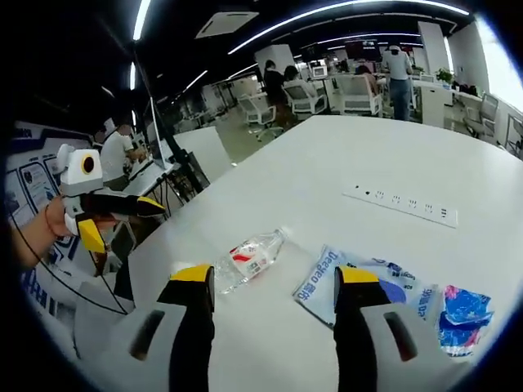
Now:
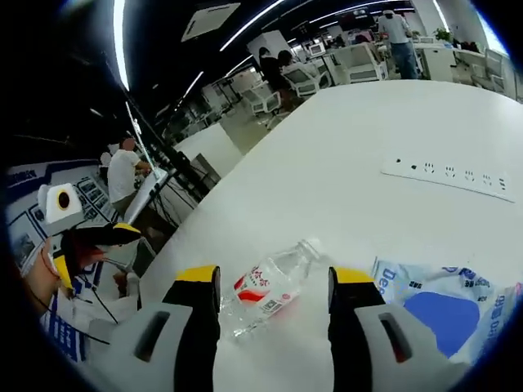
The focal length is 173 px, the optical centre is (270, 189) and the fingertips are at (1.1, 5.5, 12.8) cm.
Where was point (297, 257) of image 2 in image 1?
[274, 239]
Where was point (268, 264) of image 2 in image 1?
[254, 240]
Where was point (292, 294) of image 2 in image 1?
[269, 261]
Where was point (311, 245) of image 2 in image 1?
[284, 232]
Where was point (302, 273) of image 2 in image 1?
[276, 249]
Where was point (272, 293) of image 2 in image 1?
[256, 257]
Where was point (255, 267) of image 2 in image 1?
[245, 241]
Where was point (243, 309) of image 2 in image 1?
[235, 267]
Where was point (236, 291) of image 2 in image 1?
[231, 255]
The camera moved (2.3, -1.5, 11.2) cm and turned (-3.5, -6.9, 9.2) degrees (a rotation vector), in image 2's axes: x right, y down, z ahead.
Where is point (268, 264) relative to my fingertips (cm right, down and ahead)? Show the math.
In image 1: (254, 240)
Lens distortion: too large to triangulate
Estimated depth ≈ 17.9 cm
Right of the camera ≈ -0.3 cm
Down from the camera ≈ 8.2 cm
Offset = (right, down, depth) − fingertips = (-0.3, 8.2, 17.9) − (1.1, 5.5, 12.8) = (-1.4, 2.7, 5.1) cm
Is that point where the fingertips would close? no
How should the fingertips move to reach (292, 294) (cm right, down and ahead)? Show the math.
In image 1: (269, 261)
Lens distortion: too large to triangulate
Estimated depth ≈ 16.7 cm
Right of the camera ≈ 2.5 cm
Down from the camera ≈ 11.7 cm
Offset = (right, down, depth) − fingertips = (2.5, 11.7, 16.7) − (1.1, 5.5, 12.8) = (1.4, 6.2, 3.9) cm
Is that point where the fingertips would close? no
